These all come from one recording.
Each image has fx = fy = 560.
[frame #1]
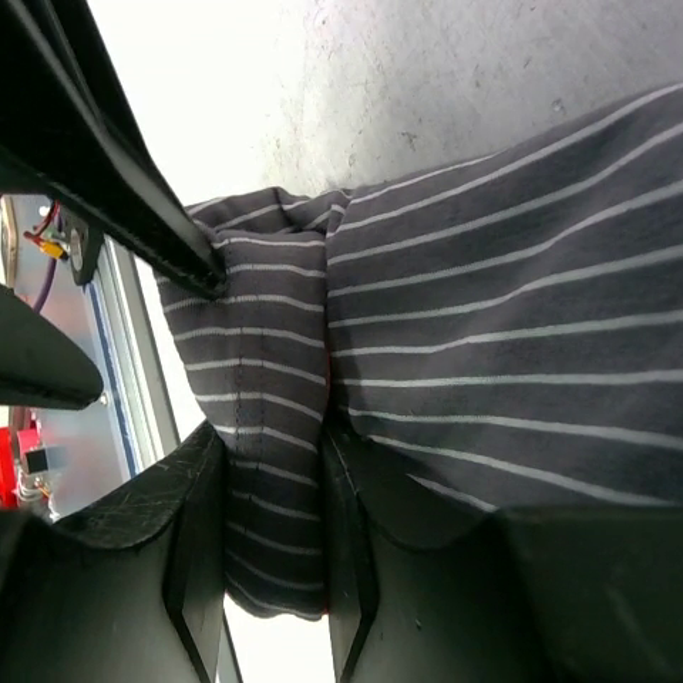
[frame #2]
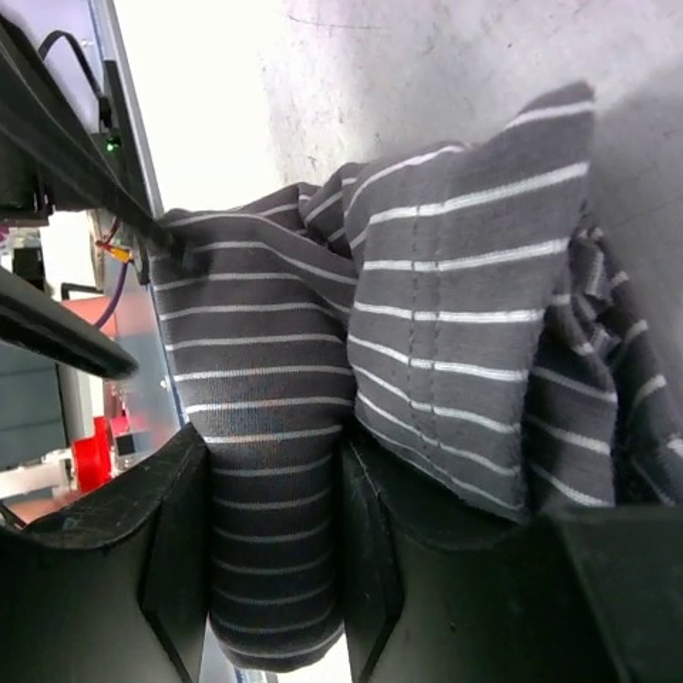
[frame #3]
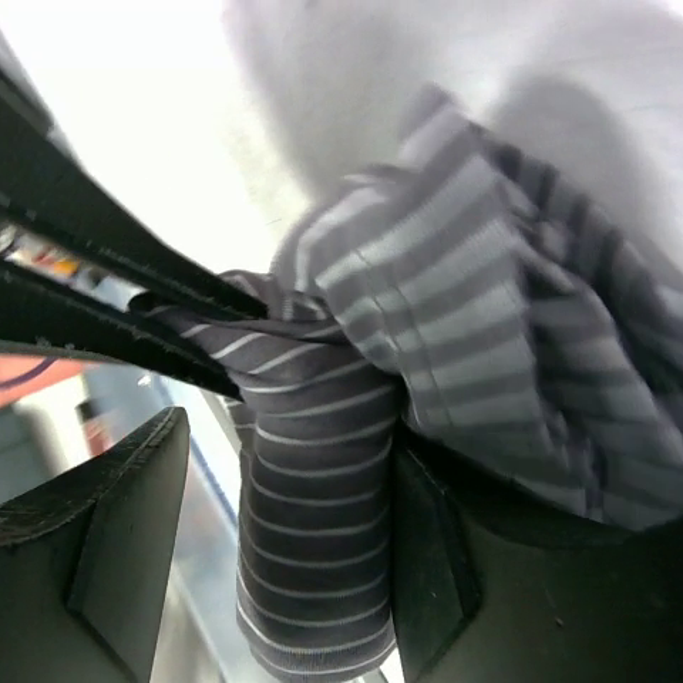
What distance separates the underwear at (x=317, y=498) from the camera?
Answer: Roughly 11.6 cm
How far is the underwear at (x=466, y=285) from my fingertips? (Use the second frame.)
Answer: Roughly 8.6 cm
